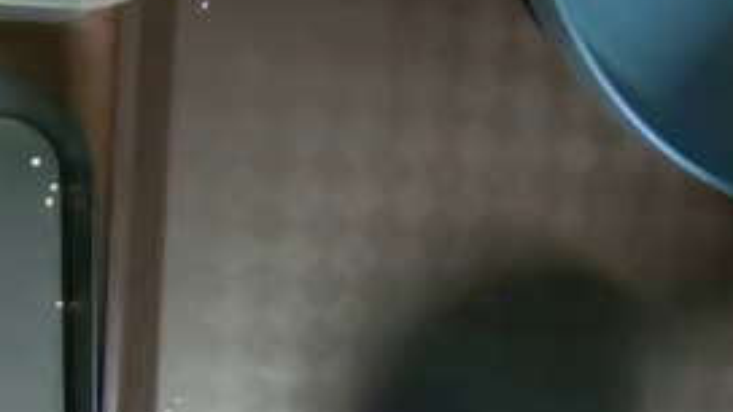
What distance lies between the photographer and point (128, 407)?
24.4 cm

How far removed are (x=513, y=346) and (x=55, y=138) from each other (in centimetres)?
15.1

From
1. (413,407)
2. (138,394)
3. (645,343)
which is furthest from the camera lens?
(645,343)

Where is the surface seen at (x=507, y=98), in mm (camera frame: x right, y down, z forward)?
(43, -32, 272)

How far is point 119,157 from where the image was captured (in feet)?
0.79

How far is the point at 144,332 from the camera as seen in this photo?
0.803 ft

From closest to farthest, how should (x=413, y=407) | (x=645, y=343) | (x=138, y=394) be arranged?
(x=138, y=394), (x=413, y=407), (x=645, y=343)

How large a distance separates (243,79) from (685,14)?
142mm

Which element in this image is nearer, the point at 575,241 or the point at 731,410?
the point at 575,241

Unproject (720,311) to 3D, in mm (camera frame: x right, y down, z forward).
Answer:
(120, 36, 298)

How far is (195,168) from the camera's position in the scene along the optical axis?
247 mm

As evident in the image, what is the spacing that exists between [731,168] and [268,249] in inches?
5.34

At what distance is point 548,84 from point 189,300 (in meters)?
0.13

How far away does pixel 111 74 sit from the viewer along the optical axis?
0.789 ft

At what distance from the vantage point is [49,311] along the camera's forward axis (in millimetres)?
239

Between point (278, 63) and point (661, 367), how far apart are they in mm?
161

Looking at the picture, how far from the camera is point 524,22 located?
27.2cm

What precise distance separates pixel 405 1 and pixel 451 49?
20 mm

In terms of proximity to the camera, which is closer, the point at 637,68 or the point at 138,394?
the point at 138,394

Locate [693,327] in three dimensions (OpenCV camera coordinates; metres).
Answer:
(0.110, 0.041, 0.295)

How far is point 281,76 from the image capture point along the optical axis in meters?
0.25

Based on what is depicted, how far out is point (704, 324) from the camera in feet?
0.97

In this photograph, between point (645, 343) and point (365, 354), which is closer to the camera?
point (365, 354)
